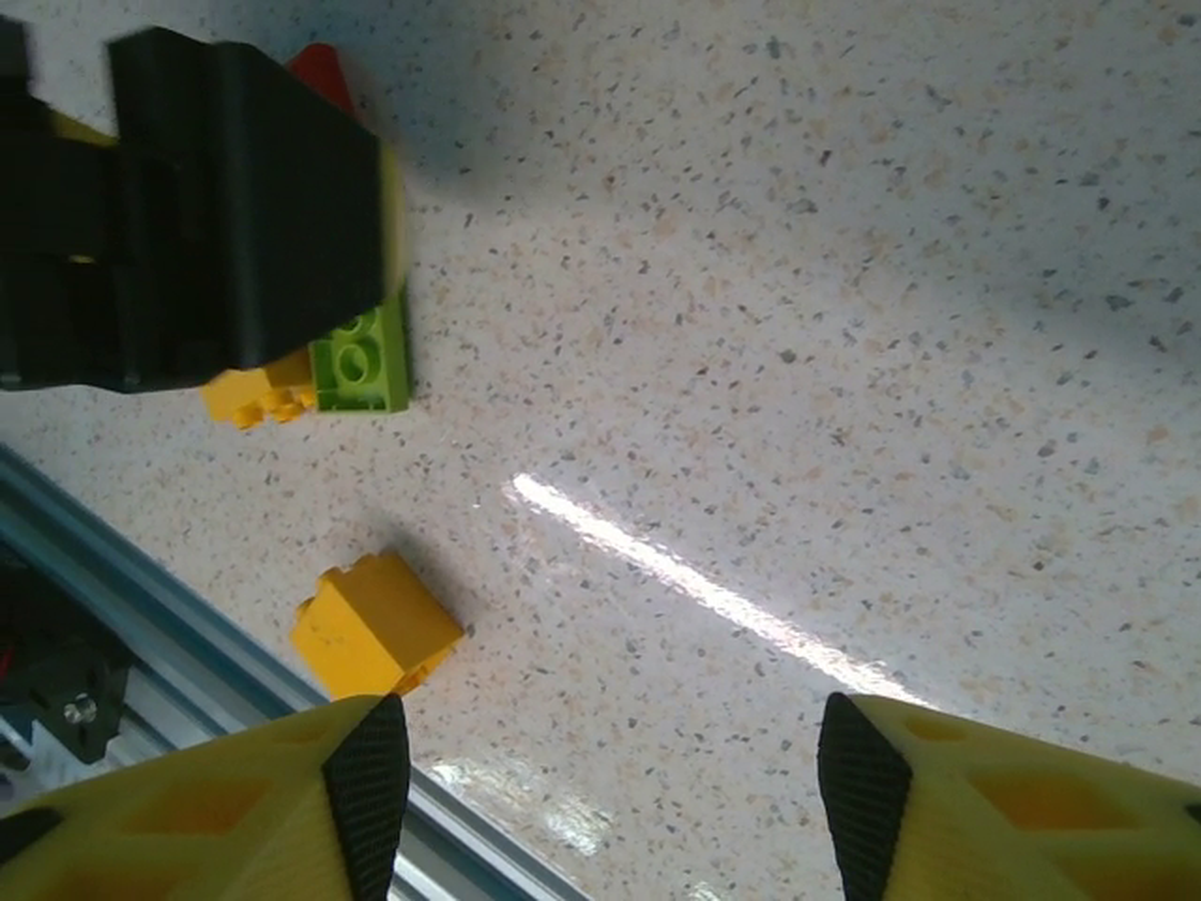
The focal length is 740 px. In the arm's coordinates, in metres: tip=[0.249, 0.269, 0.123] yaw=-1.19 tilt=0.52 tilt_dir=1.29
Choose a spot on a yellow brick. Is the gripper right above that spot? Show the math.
Yellow brick: at (376, 629)
Where the gripper would land: (789, 529)
Gap right in the image ≈ -0.119 m
Gap up in the image ≈ -0.035 m
Image right, in the arm's axes = (cos(yaw), sin(yaw)) = (cos(-1.19), sin(-1.19)) = (0.372, -0.928)
Image up, in the arm's axes = (-sin(yaw), cos(yaw)) = (0.928, 0.372)
Move = gap right × image right + gap up × image up = -0.119 × (0.372, -0.928) + (-0.035) × (0.928, 0.372) = (-0.077, 0.097) m
Goal = tip + move = (0.249, 0.269) + (-0.077, 0.097) = (0.172, 0.366) m
Length of the move = √((-0.077)² + 0.097²) = 0.124 m
Lined up (within 0.02 m)? 0.124 ≥ 0.02, so no
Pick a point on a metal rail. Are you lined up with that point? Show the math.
Metal rail: at (113, 565)
Where the gripper would land: (789, 529)
Gap right in the image ≈ -0.305 m
Gap up in the image ≈ -0.046 m
Image right, in the arm's axes = (cos(yaw), sin(yaw)) = (cos(-1.19), sin(-1.19)) = (0.372, -0.928)
Image up, in the arm's axes = (-sin(yaw), cos(yaw)) = (0.928, 0.372)
Move = gap right × image right + gap up × image up = -0.305 × (0.372, -0.928) + (-0.046) × (0.928, 0.372) = (-0.156, 0.266) m
Goal = tip + move = (0.249, 0.269) + (-0.156, 0.266) = (0.093, 0.535) m
Length of the move = √((-0.156)² + 0.266²) = 0.308 m
Lined up (within 0.02 m)? 0.308 ≥ 0.02, so no
